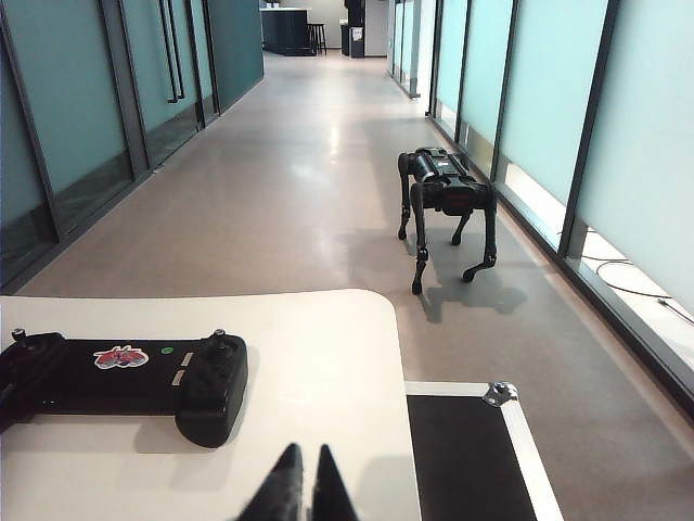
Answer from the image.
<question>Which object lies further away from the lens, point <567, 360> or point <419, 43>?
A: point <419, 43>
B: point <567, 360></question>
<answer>A</answer>
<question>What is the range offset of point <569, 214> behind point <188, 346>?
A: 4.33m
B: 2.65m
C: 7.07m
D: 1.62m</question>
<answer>D</answer>
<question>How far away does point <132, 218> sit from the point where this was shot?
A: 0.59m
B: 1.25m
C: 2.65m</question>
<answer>C</answer>
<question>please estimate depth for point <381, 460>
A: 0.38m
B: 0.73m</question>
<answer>A</answer>
